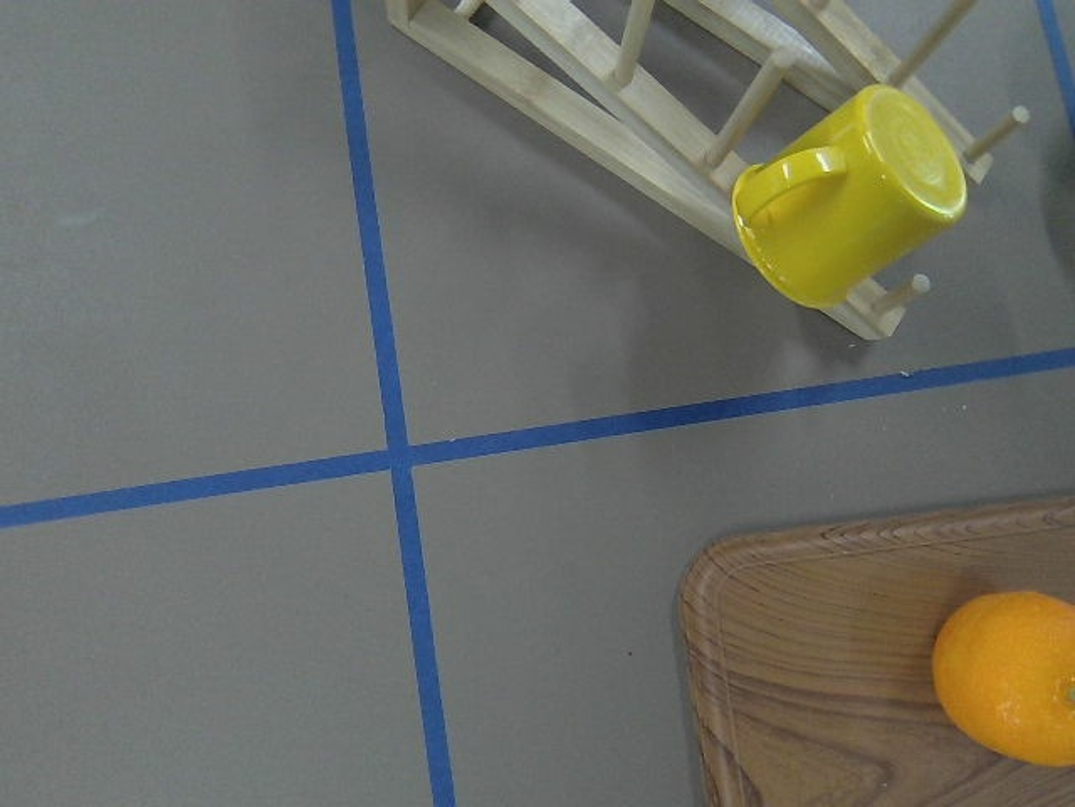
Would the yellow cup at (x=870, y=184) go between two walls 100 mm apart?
Yes.
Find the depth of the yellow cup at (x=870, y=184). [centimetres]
30.1 cm.
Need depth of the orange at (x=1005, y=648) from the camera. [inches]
13.0 in.
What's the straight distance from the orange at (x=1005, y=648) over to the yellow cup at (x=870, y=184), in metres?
0.203 m.
